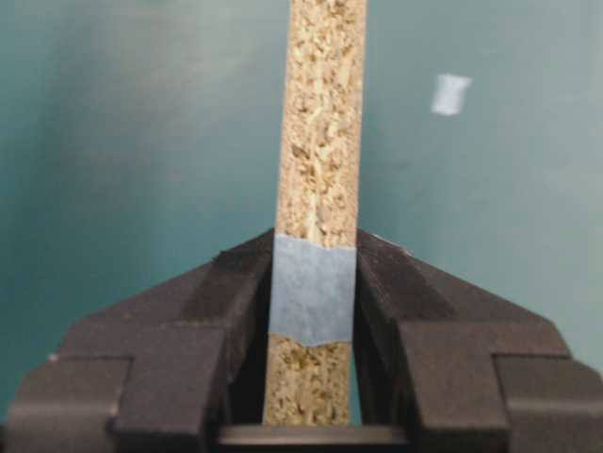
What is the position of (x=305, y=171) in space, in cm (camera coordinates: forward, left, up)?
(11.7, -0.3, 1.0)

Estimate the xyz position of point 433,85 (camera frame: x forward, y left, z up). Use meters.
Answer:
(0.261, -0.062, 0.060)

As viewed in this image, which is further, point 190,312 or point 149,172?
point 149,172

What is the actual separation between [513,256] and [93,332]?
202 millimetres

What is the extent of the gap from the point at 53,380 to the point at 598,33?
28.7 cm

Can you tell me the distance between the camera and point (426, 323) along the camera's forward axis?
8.0cm

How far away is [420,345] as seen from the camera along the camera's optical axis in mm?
76

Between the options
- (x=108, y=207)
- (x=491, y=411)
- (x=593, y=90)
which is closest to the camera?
(x=491, y=411)

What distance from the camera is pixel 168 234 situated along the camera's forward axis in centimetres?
23.7

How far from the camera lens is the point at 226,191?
0.797ft

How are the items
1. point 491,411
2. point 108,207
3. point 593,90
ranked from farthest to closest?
1. point 593,90
2. point 108,207
3. point 491,411

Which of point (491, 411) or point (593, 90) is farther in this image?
point (593, 90)

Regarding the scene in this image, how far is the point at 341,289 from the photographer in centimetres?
11.4

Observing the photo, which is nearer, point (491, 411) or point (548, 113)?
point (491, 411)

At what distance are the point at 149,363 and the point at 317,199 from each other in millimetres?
53

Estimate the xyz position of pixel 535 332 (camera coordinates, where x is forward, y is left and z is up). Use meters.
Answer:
(0.078, -0.032, -0.014)

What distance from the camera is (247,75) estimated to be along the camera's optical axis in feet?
0.842

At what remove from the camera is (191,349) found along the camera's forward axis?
2.98 inches

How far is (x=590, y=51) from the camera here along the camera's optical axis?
0.894 feet

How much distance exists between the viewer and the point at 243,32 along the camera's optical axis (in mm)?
262

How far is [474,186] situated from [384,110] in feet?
0.162

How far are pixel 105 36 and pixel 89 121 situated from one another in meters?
0.039

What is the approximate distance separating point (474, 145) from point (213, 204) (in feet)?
0.371
